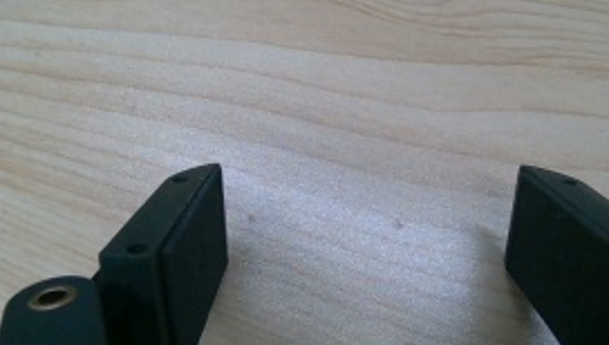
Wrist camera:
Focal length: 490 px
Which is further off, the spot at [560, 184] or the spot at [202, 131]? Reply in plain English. The spot at [202, 131], by depth.
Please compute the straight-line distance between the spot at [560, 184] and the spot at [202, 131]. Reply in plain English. About 8.4 centimeters.
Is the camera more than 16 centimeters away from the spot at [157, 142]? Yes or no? no
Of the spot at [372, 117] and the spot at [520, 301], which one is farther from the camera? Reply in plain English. The spot at [372, 117] is more distant.
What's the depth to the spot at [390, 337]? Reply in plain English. I'd say 9.9 centimeters.
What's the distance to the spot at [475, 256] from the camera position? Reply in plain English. Around 10.7 centimeters.
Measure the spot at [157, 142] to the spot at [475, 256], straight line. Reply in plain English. 8.2 centimeters
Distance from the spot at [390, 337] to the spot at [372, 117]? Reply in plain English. Around 5.6 centimeters.
